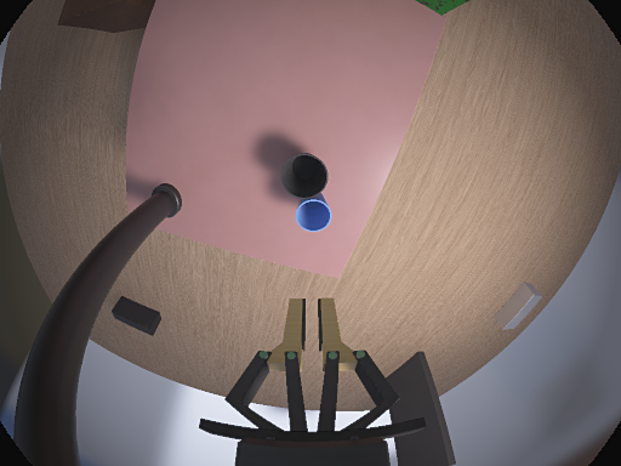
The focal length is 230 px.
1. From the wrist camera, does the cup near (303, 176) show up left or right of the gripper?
left
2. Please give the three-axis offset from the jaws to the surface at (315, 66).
0.010 meters right, then 0.212 meters up, then 0.376 meters forward
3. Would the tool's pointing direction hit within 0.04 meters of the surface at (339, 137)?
no
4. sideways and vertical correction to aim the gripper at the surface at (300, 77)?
0.021 meters left, then 0.188 meters up
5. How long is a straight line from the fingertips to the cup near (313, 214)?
0.361 meters
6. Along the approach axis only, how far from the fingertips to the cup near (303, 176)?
0.369 meters
